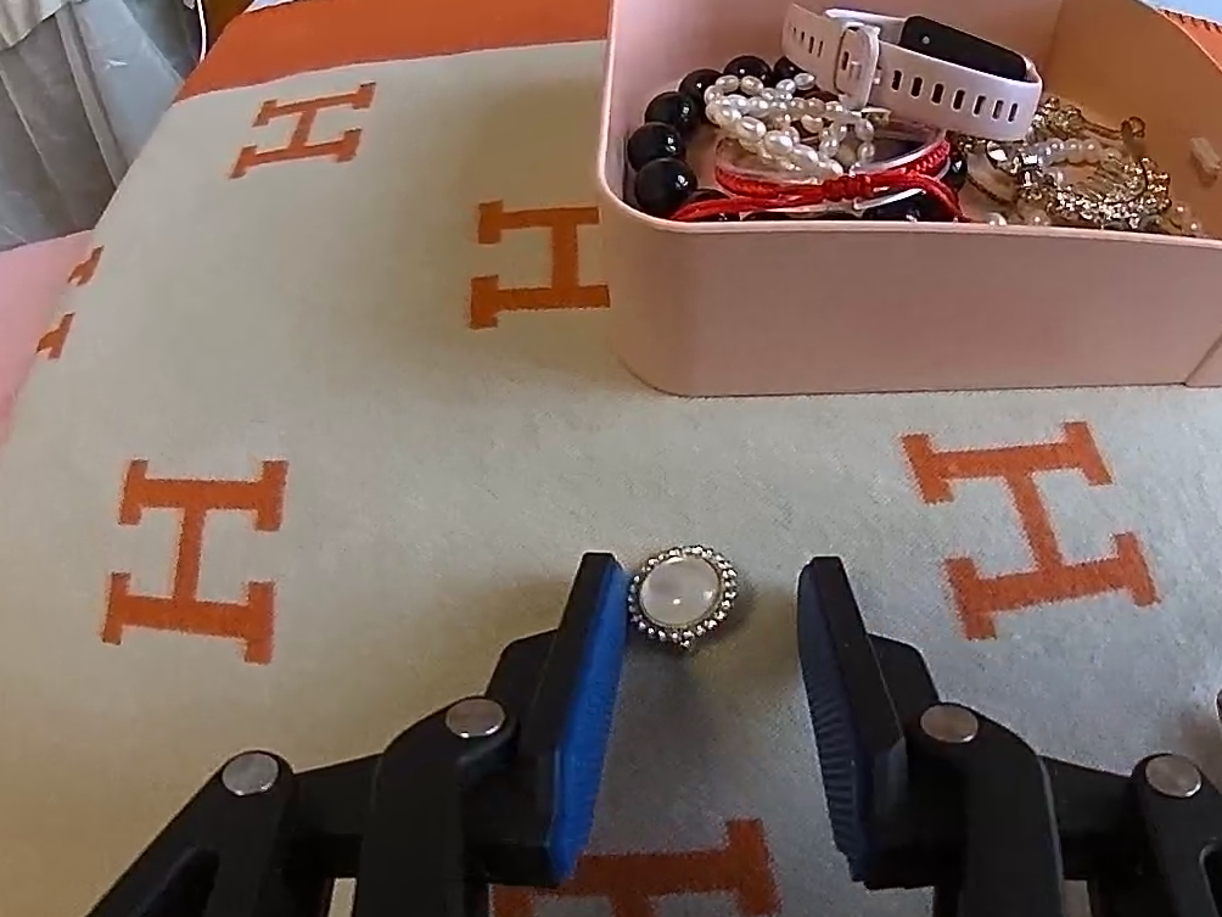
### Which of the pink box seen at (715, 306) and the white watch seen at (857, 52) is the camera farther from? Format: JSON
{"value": "white watch"}

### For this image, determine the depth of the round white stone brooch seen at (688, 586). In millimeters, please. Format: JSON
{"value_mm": 129}

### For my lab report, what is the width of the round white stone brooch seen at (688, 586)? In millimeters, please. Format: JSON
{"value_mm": 20}

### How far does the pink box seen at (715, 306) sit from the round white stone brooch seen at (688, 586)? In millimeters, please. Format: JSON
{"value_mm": 49}

